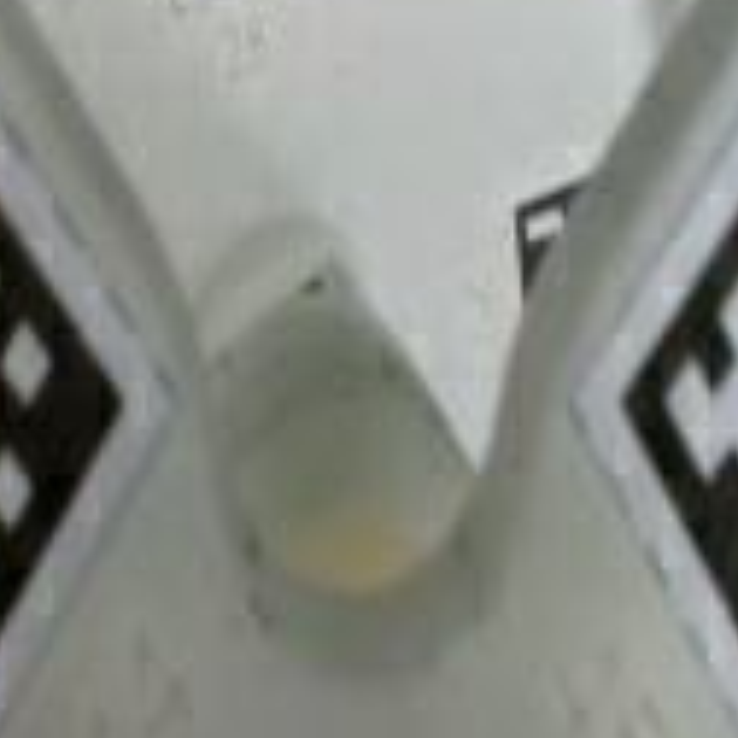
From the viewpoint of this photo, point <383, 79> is 20.1 cm away.
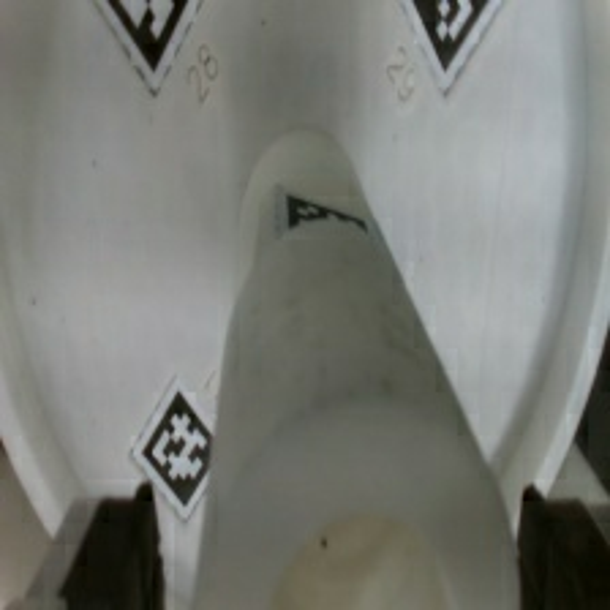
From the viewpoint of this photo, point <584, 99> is 13.9 cm away.
